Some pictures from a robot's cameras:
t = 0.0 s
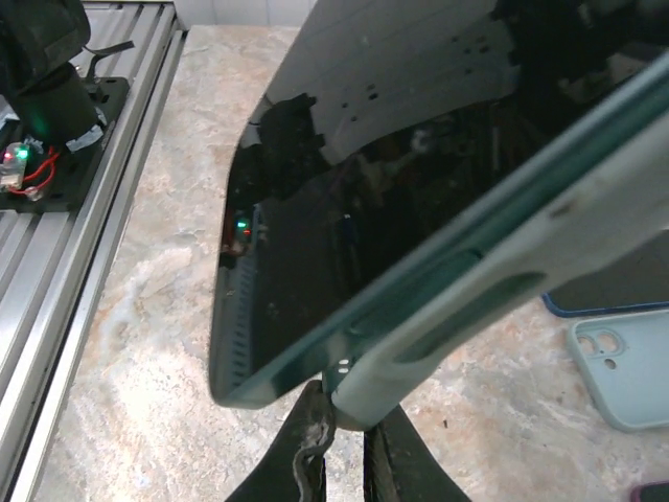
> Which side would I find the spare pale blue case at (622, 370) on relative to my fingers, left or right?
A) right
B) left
A)
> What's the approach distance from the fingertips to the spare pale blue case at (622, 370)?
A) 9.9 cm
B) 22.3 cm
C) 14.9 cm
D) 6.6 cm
C)
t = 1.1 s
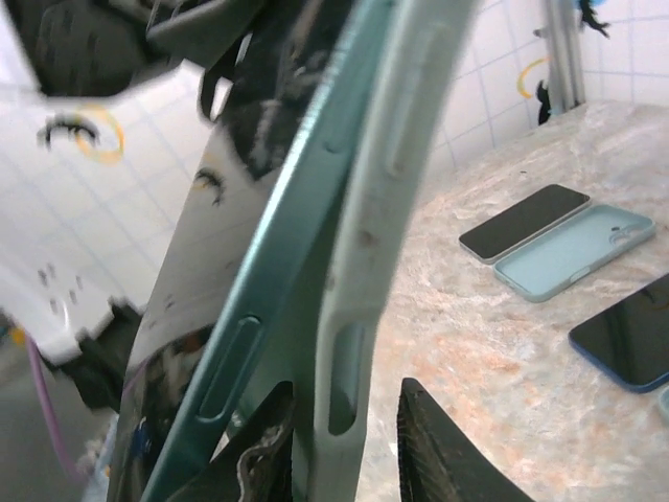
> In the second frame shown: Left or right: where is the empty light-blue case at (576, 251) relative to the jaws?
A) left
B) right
B)
